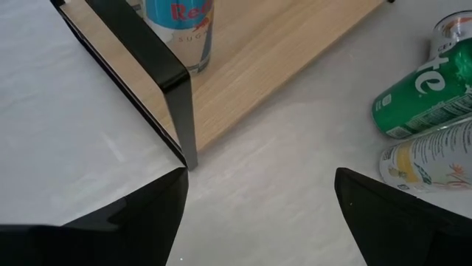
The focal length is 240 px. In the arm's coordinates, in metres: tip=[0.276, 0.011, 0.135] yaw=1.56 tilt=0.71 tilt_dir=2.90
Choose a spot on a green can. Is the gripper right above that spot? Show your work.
Green can: pixel (426, 102)
Going straight down, the gripper lands at: (221, 199)
Offset right in the image ≈ 0.182 m
Offset up in the image ≈ 0.085 m
Image right, in the arm's axes = (cos(yaw), sin(yaw)) = (cos(1.56), sin(1.56)) = (0.011, 1.000)
Image up, in the arm's axes = (-sin(yaw), cos(yaw)) = (-1.000, 0.011)
Move = offset right × image right + offset up × image up = 0.182 × (0.011, 1.000) + 0.085 × (-1.000, 0.011) = (-0.083, 0.183) m
New position = tip + move = (0.276, 0.011) + (-0.083, 0.183) = (0.193, 0.194) m
Distance to move = √((-0.083)² + 0.183²) = 0.201 m
Lined up (within 0.02 m)? 0.201 ≥ 0.02, so no
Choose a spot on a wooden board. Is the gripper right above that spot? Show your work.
Wooden board: pixel (273, 33)
Going straight down, the gripper lands at: (221, 199)
Offset right in the image ≈ 0.044 m
Offset up in the image ≈ 0.167 m
Image right, in the arm's axes = (cos(yaw), sin(yaw)) = (cos(1.56), sin(1.56)) = (0.011, 1.000)
Image up, in the arm's axes = (-sin(yaw), cos(yaw)) = (-1.000, 0.011)
Move = offset right × image right + offset up × image up = 0.044 × (0.011, 1.000) + 0.167 × (-1.000, 0.011) = (-0.167, 0.046) m
New position = tip + move = (0.276, 0.011) + (-0.167, 0.046) = (0.109, 0.057) m
Distance to move = √((-0.167)² + 0.046²) = 0.173 m
Lined up (within 0.02 m)? 0.173 ≥ 0.02, so no
